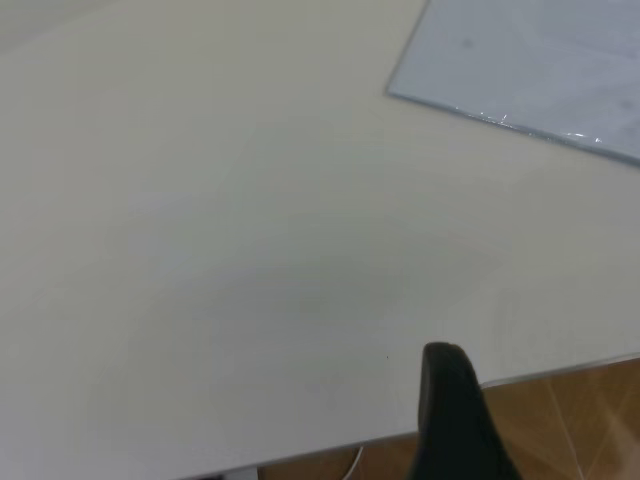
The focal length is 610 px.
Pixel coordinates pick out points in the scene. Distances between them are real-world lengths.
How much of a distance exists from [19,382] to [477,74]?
0.474 meters

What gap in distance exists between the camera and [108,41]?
63.9cm

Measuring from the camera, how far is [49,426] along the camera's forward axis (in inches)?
18.23

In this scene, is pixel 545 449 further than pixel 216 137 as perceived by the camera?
Yes

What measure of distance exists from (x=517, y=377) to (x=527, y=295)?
0.067 metres

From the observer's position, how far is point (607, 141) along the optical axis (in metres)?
0.536

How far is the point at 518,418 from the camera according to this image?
4.398 feet

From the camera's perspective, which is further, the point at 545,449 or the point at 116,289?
the point at 545,449

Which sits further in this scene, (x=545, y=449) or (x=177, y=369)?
(x=545, y=449)

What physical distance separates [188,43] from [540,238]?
0.395 meters

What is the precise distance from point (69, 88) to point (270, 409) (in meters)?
0.385

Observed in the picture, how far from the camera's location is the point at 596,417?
1332 mm

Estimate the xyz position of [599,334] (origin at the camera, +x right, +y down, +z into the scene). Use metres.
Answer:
(0.204, 0.065, 0.462)

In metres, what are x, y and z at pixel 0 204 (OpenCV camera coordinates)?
(-0.293, -0.039, 0.557)

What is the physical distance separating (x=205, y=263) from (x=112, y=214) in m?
0.101

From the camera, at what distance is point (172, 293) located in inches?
19.85

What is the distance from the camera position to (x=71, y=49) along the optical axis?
0.637 m

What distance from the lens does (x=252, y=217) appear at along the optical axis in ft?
1.744

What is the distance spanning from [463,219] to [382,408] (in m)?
0.173

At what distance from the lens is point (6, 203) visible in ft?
1.827

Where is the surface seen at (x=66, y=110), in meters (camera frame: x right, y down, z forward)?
(-0.253, -0.133, 0.601)
